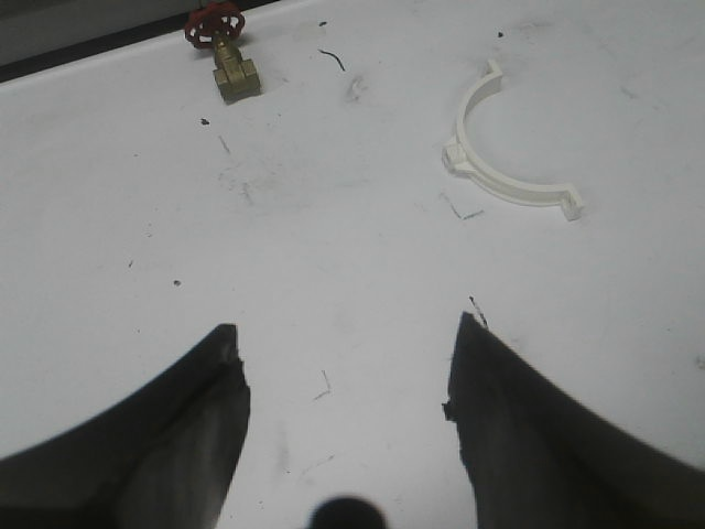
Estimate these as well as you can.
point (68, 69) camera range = 476mm
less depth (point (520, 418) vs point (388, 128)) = point (520, 418)
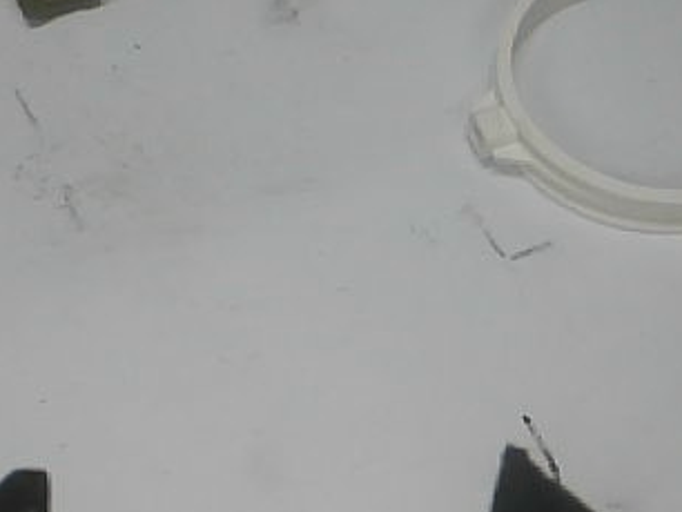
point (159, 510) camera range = 352mm
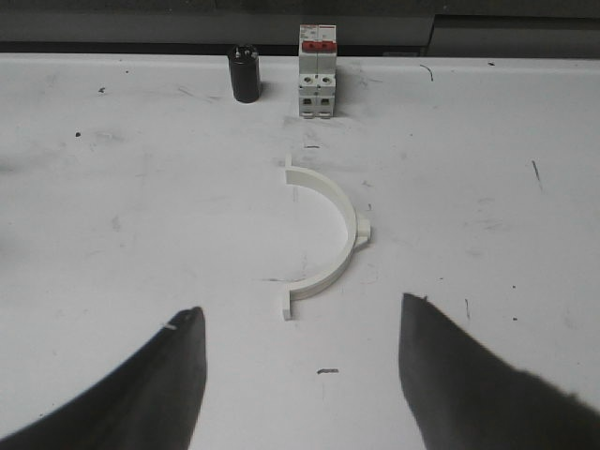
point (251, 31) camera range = 513mm
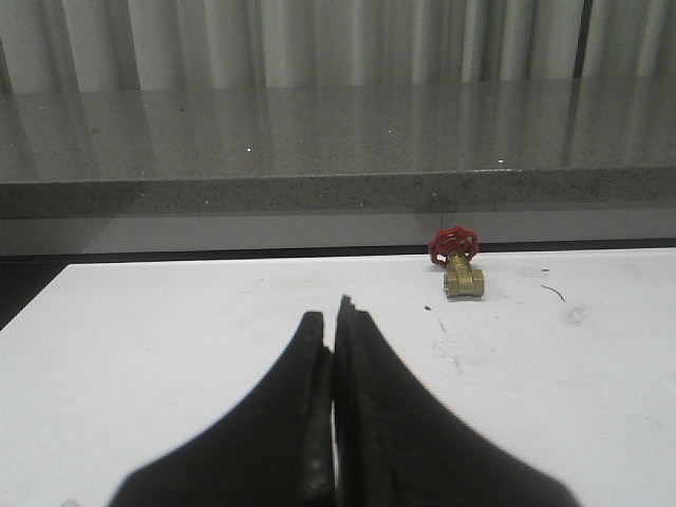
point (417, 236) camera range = 581mm
